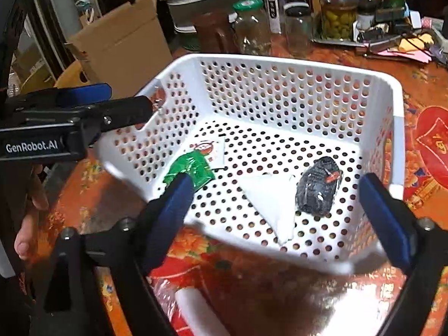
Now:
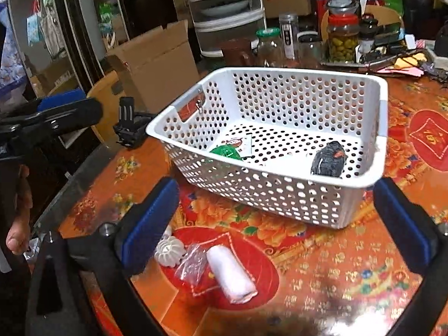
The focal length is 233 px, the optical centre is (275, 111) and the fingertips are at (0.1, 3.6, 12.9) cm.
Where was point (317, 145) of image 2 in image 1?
[304, 154]
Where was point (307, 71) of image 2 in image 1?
[292, 61]
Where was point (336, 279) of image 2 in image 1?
[322, 326]
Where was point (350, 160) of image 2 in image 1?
[346, 177]
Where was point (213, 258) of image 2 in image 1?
[181, 303]
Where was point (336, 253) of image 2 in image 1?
[323, 297]
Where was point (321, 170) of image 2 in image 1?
[308, 199]
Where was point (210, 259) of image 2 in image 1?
[178, 302]
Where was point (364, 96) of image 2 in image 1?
[368, 98]
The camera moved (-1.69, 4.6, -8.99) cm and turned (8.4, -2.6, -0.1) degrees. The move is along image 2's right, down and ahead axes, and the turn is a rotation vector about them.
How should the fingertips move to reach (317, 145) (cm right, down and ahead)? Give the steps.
Same point in image 1: (304, 154)
Lens distortion: small
Corrected for the turn = (304, 154) rotated by (-8.4, 2.6, 0.1) degrees = (316, 191)
Parallax in y = 191 - 145 = 46 px
Pixels from centre = 191 - 111 = 80 px
Depth = (focal length * move down - pixels from centre * move ahead) / parallax = (233 * 4.6 - 80 * (-8.99)) / 46 = (1071.8 - (-719.2)) / 46 = 1791 / 46 = 38.9 cm
Right of the camera = (x - centre x) * depth / focal length = (317 - 275) * 38.9 / 233 = 7.0 cm
Down from the camera = (y - centre y) * depth / focal length = (145 - 111) * 38.9 / 233 = 5.7 cm
Offset = (right, down, depth) - fingertips = (7.0, 5.7, 38.9) - (0.1, 3.6, 12.9) = (6.9, 2.1, 26.0) cm
Between the fingers? no
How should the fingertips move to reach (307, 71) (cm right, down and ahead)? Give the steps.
Same point in image 1: (292, 61)
Lens distortion: small
Corrected for the turn = (292, 61) rotated by (-8.4, 2.6, 0.1) degrees = (302, 96)
Parallax in y = 96 - 71 = 25 px
Pixels from centre = 96 - 111 = -15 px
Depth = (focal length * move down - pixels from centre * move ahead) / parallax = (233 * 4.6 - (-15) * (-8.99)) / 25 = (1071.8 - 134.85) / 25 = 936.95 / 25 = 37.5 cm
Right of the camera = (x - centre x) * depth / focal length = (307 - 275) * 37.5 / 233 = 5.2 cm
Down from the camera = (y - centre y) * depth / focal length = (71 - 111) * 37.5 / 233 = -6.4 cm
Offset = (right, down, depth) - fingertips = (5.2, -6.4, 37.5) - (0.1, 3.6, 12.9) = (5.1, -10.0, 24.6) cm
Between the fingers? no
